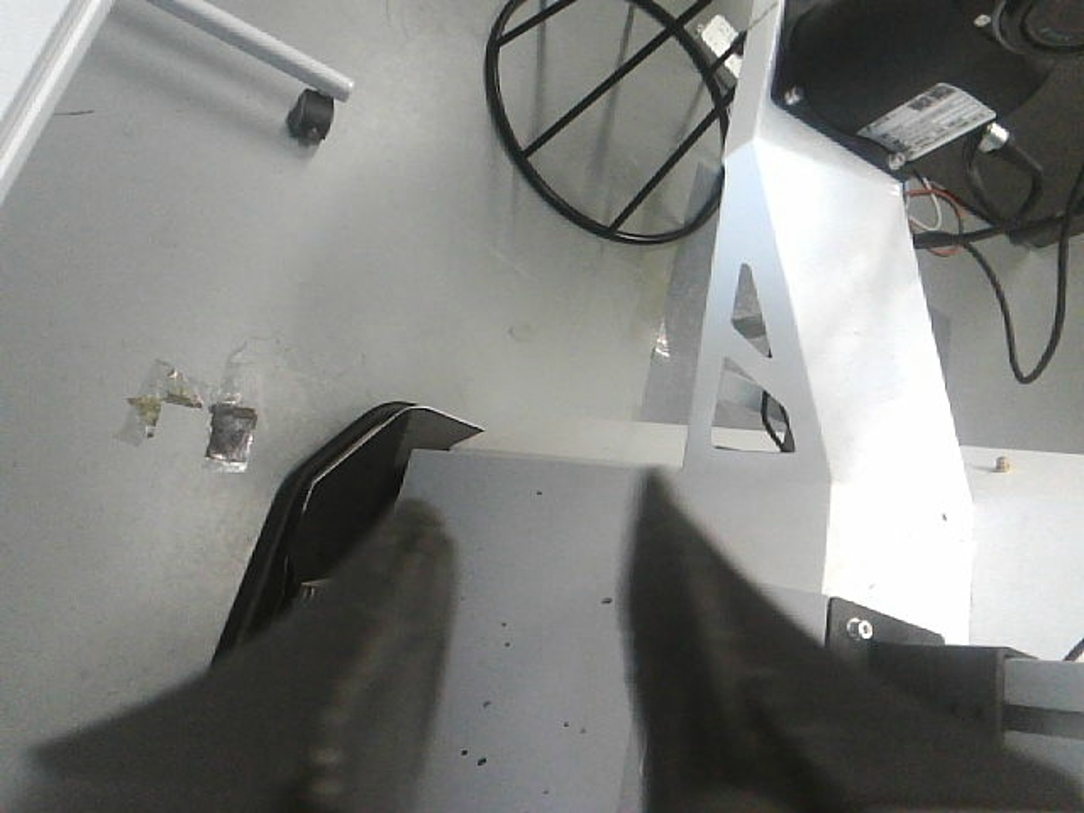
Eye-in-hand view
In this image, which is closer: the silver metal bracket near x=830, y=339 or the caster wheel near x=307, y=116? the silver metal bracket
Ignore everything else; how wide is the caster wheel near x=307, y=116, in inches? about 2.1 in
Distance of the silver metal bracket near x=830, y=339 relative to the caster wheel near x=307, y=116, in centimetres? about 83.1 cm
